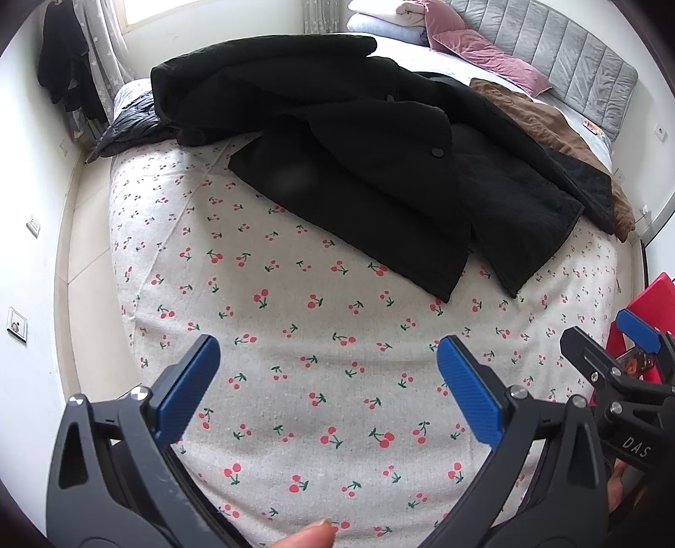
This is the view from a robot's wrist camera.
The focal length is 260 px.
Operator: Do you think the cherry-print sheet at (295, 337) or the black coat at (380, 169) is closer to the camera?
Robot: the cherry-print sheet
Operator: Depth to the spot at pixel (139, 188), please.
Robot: approximately 29.2 centimeters
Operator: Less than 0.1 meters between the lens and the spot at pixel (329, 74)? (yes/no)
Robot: no
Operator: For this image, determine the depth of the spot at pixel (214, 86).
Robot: approximately 21.9 centimeters
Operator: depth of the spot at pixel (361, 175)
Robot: approximately 26.5 centimeters
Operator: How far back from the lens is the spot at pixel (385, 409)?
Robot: approximately 16.5 centimeters
